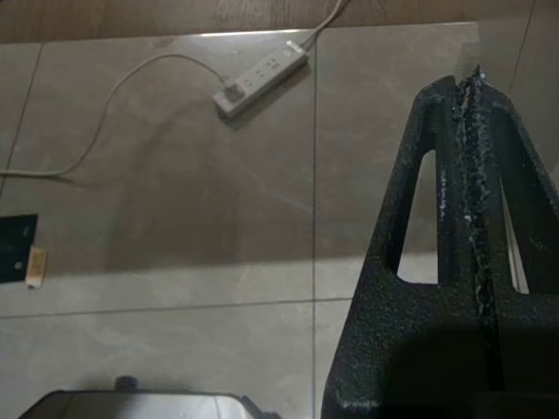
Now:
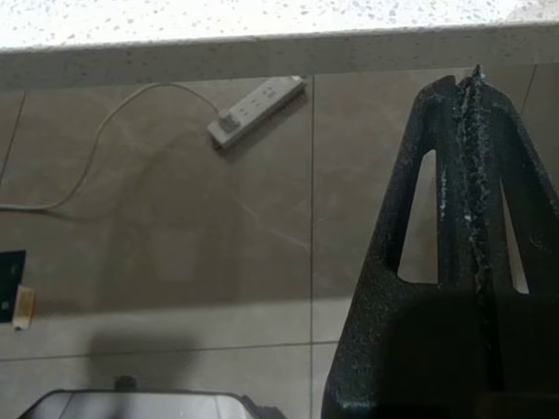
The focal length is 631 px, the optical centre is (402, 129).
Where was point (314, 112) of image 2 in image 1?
[317, 84]
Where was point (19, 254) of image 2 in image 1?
[32, 217]
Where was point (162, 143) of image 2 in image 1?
[169, 112]
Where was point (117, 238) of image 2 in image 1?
[126, 202]
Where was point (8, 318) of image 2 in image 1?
[21, 277]
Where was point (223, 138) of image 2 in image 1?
[228, 107]
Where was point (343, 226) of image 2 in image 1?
[344, 190]
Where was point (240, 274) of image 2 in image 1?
[245, 236]
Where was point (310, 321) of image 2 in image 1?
[312, 280]
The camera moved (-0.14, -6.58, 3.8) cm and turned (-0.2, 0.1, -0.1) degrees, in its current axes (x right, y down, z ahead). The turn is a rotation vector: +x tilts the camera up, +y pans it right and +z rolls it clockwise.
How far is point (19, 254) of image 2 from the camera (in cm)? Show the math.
In image 1: (32, 217)
Lens distortion: small
With the camera's turn undone = (32, 217) rotated by (0.2, -0.1, 0.1) degrees = (31, 214)
Disparity in y = 214 - 254 = -40 px
Pixels from centre = 214 - 129 = 85 px
Depth = (focal length * move down - pixels from centre * move ahead) / disparity = (631 * (-6.58) - 85 * 3.8) / (-40) = (-4151.98 - 323) / (-40) = -4474.98 / (-40) = 111.9 cm
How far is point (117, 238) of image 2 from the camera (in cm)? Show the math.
In image 1: (126, 202)
Lens distortion: small
With the camera's turn undone = (126, 202) rotated by (0.2, -0.1, 0.1) degrees = (125, 199)
Disparity in y = 199 - 238 = -39 px
Pixels from centre = 199 - 129 = 70 px
Depth = (focal length * move down - pixels from centre * move ahead) / disparity = (631 * (-6.58) - 70 * 3.8) / (-39) = (-4151.98 - 266) / (-39) = -4417.98 / (-39) = 113.3 cm
